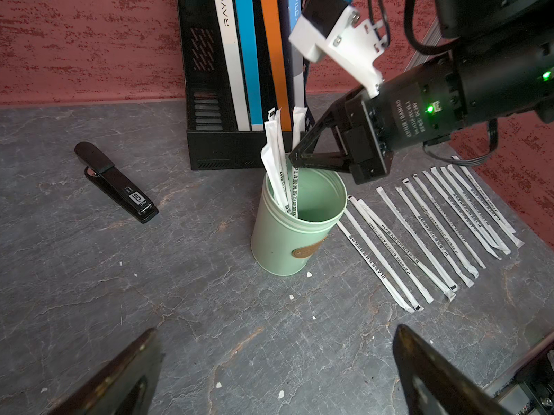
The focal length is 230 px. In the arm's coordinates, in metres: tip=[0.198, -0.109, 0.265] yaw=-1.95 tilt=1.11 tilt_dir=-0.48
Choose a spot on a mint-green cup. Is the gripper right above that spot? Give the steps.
Mint-green cup: pixel (287, 238)
Going straight down, the gripper lands at: (237, 371)
Gap right in the image ≈ 0.042 m
Gap up in the image ≈ 0.124 m
Image right, in the arm's axes = (cos(yaw), sin(yaw)) = (cos(-1.95), sin(-1.95)) = (-0.370, -0.929)
Image up, in the arm's axes = (-sin(yaw), cos(yaw)) = (0.929, -0.370)
Move = gap right * image right + gap up * image up = 0.042 * (-0.370, -0.929) + 0.124 * (0.929, -0.370) = (0.100, -0.085) m
Target = tip + move = (0.198, -0.109) + (0.100, -0.085) = (0.298, -0.194) m
Length of the move = sqrt(0.100^2 + (-0.085)^2) = 0.131 m
Lined up (within 0.02 m)? 0.131 >= 0.02, so no
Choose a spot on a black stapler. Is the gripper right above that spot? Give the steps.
Black stapler: pixel (103, 173)
Going straight down, the gripper lands at: (237, 371)
Gap right in the image ≈ -0.234 m
Gap up in the image ≈ 0.236 m
Image right, in the arm's axes = (cos(yaw), sin(yaw)) = (cos(-1.95), sin(-1.95)) = (-0.370, -0.929)
Image up, in the arm's axes = (-sin(yaw), cos(yaw)) = (0.929, -0.370)
Move = gap right * image right + gap up * image up = -0.234 * (-0.370, -0.929) + 0.236 * (0.929, -0.370) = (0.306, 0.130) m
Target = tip + move = (0.198, -0.109) + (0.306, 0.130) = (0.504, 0.021) m
Length of the move = sqrt(0.306^2 + 0.130^2) = 0.332 m
Lined up (within 0.02 m)? 0.332 >= 0.02, so no
